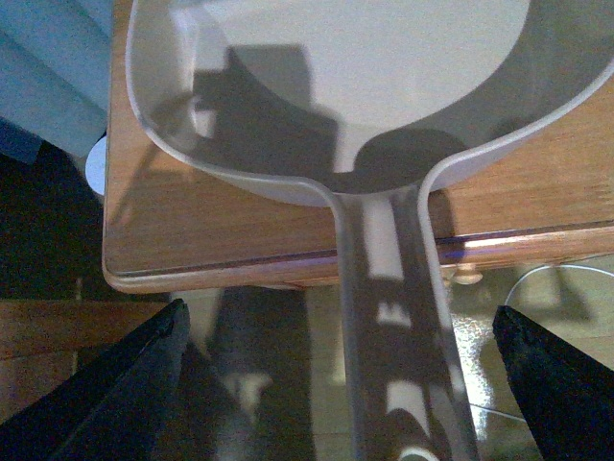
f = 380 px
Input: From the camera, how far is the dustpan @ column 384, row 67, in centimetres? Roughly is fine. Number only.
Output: 20
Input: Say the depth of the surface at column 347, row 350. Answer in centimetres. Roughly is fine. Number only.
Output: 11
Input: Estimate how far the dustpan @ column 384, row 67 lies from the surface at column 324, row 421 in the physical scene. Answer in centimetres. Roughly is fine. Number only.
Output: 62
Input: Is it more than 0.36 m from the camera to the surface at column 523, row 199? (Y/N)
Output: N.
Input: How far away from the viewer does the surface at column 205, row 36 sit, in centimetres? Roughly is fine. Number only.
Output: 22
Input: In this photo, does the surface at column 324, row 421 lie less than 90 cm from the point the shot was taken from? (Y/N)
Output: Y.
